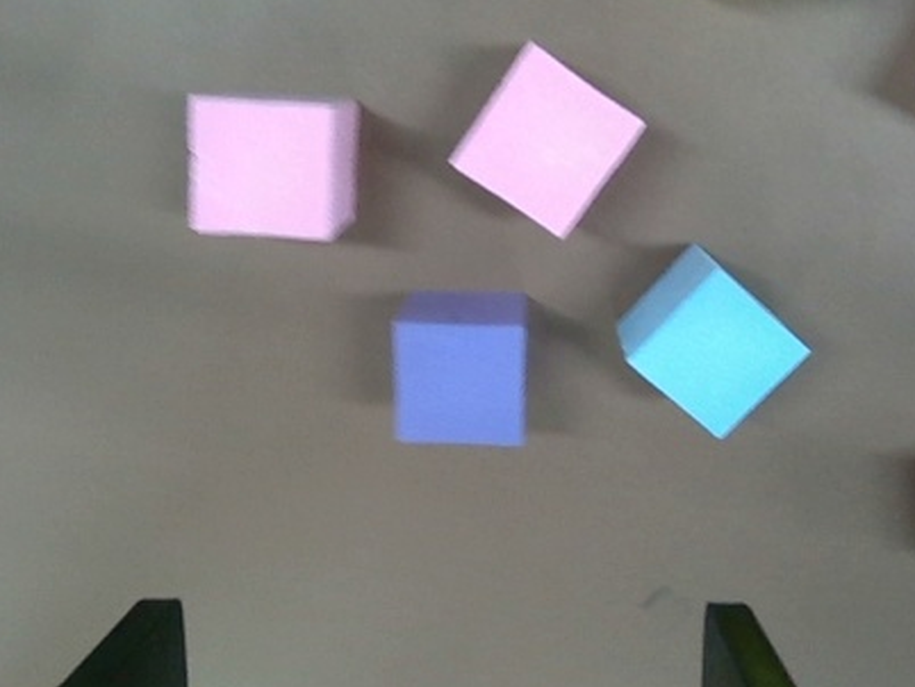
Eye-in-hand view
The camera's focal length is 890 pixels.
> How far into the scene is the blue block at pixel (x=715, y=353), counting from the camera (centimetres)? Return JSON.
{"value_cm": 40.6}
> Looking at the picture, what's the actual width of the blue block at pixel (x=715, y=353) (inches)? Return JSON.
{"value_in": 3.1}
